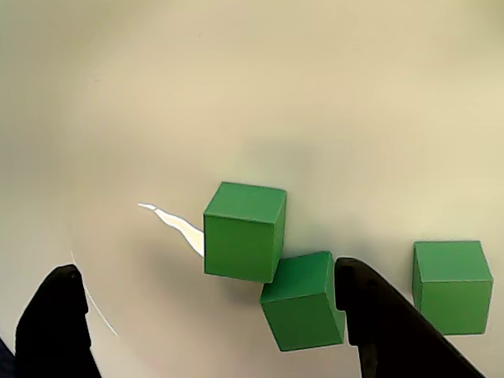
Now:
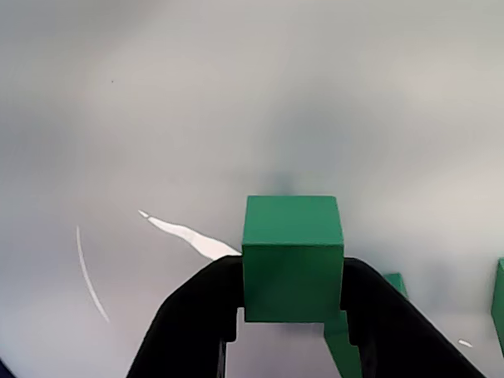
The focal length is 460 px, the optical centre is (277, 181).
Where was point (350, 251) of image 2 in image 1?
[294, 228]
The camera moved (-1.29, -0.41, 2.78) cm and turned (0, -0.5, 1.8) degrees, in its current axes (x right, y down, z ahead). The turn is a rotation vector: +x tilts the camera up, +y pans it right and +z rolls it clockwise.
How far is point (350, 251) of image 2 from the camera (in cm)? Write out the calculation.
In image 1: (294, 228)
Lens distortion: small
Corrected for the turn = (294, 228) rotated by (0, 0.5, -1.8) degrees = (299, 227)
Disparity in x = 299 - 350 = -51 px
Pixels from centre = 299 - 277 = 22 px
Depth = (focal length * move right - pixels from centre * move ahead) / disparity = (460 * (-1.29) - 22 * 2.78) / (-51) = (-593.4 - 61.16) / (-51) = -654.56 / (-51) = 12.8 cm
